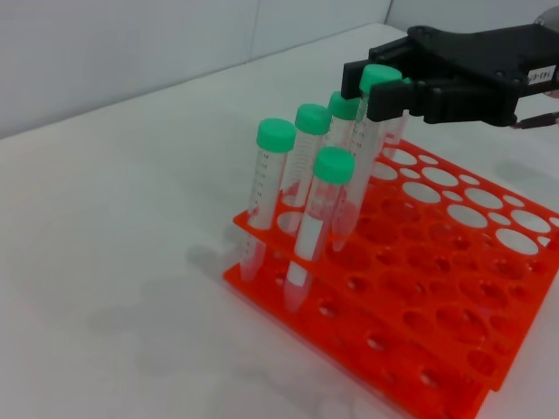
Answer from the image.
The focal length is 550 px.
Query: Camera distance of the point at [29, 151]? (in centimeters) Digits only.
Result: 43.1
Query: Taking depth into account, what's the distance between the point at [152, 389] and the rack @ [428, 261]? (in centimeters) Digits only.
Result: 18.0
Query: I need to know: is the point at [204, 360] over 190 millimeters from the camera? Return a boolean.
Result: true
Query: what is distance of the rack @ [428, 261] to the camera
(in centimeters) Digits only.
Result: 34.6
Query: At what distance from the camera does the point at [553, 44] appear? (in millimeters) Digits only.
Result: 315
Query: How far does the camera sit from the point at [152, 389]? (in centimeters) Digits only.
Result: 28.5
